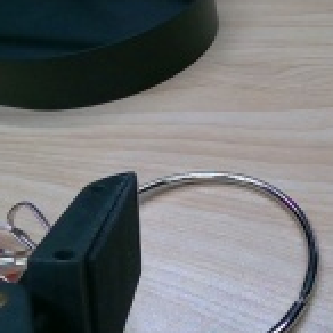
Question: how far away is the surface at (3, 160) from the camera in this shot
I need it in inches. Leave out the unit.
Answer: 9.6

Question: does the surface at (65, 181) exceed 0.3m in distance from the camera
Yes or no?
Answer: no

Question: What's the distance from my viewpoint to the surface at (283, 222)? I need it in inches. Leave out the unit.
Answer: 6.9

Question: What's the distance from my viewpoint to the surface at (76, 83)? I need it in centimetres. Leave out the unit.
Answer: 25.6

